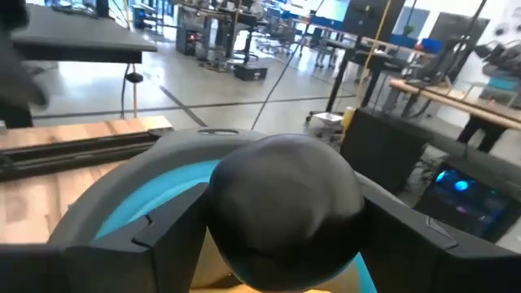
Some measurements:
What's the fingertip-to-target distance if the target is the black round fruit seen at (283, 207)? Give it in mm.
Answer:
31 millimeters.
